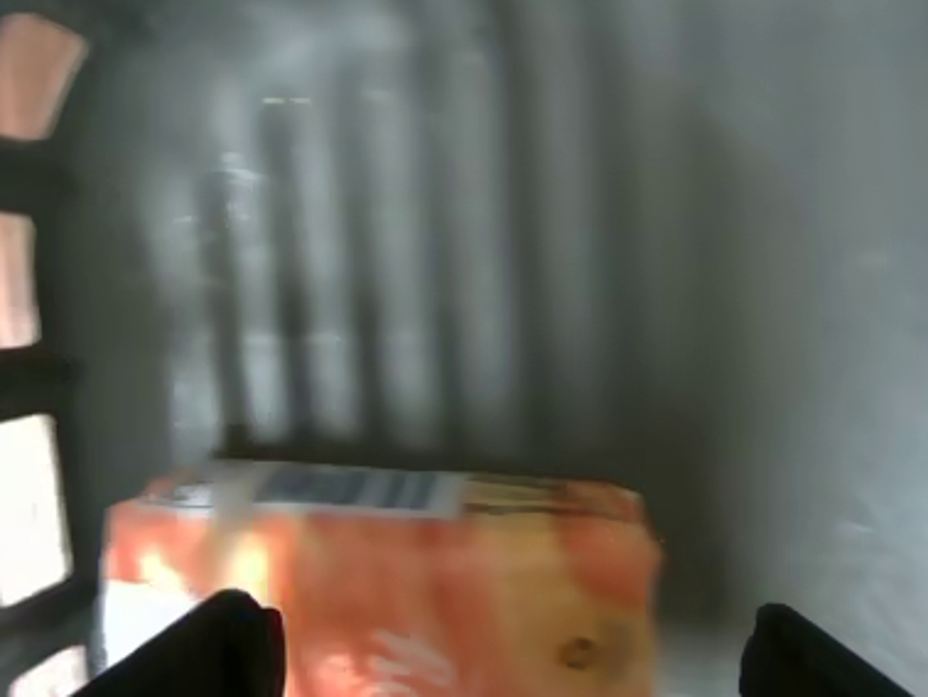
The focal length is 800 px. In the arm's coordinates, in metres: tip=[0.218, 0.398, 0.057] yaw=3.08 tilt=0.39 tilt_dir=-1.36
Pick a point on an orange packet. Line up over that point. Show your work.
Orange packet: pixel (430, 627)
Going straight down, the gripper lands at: (503, 621)
Error right in the picture ≈ -0.009 m
Error up in the picture ≈ -0.002 m
Picture right, in the arm's axes = (cos(yaw), sin(yaw)) = (cos(3.08), sin(3.08)) = (-0.998, 0.062)
Picture up, in the arm's axes = (-sin(yaw), cos(yaw)) = (-0.062, -0.998)
Move = error right × picture right + error up × picture up = -0.009 × (-0.998, 0.062) + (-0.002) × (-0.062, -0.998) = (0.009, 0.001) m
Target = tip + move = (0.218, 0.398) + (0.009, 0.001) = (0.227, 0.399) m
Distance to move = √(0.009² + 0.001²) = 0.009 m
Lined up before the move (within 0.02 m)? 0.009 < 0.02, so yes
